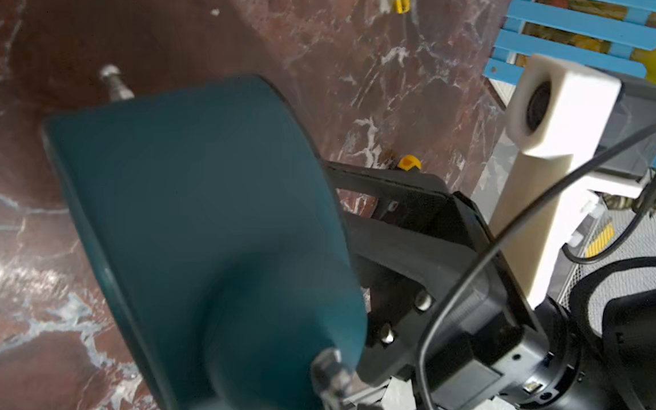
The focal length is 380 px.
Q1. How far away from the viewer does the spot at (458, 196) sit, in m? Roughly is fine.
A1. That's 0.19 m.

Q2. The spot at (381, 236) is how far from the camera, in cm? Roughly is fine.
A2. I'd say 14 cm.

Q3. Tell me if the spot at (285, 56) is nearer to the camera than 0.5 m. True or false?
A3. true

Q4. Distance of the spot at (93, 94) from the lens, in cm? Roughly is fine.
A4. 14 cm, roughly.

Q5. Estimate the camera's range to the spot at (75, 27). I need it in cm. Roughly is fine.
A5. Around 13 cm.

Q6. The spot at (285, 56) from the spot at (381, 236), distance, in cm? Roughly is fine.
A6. Somewhere around 12 cm.

